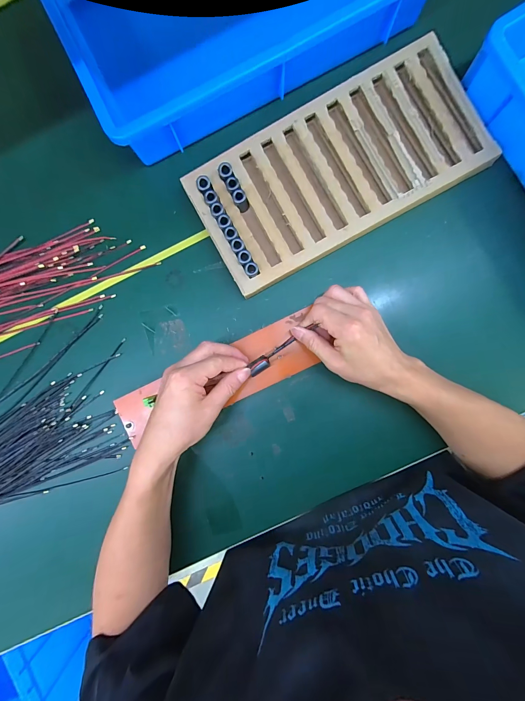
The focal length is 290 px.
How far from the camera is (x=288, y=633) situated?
22.8 cm

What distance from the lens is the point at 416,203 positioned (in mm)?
369

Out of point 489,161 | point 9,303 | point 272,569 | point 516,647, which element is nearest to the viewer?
point 516,647

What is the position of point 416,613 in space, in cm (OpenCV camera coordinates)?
(10.4, 17.8, 20.0)

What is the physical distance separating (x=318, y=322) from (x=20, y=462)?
1.435 ft

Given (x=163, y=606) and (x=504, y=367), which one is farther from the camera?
(x=504, y=367)

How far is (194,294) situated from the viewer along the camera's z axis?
0.40m

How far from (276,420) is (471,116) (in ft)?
1.46

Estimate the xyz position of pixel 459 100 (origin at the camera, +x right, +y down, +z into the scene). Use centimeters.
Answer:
(24.0, -30.4, 35.9)

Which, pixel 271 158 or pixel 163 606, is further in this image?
pixel 271 158

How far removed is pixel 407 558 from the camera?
0.24m

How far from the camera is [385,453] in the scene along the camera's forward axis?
39.3cm

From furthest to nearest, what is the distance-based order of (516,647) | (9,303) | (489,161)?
(9,303)
(489,161)
(516,647)

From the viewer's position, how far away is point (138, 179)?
0.40 m

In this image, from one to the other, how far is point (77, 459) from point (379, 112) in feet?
1.95

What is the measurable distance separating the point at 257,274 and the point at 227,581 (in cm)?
37.3

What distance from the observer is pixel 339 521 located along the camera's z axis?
0.35m

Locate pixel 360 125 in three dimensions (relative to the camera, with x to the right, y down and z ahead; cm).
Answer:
(12.1, -27.8, 36.4)

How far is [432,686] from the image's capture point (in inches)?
6.42

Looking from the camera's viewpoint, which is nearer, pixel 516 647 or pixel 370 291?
pixel 516 647

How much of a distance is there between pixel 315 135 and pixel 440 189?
0.17m

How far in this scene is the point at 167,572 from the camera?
1.171 feet

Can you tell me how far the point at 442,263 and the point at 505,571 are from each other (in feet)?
1.08
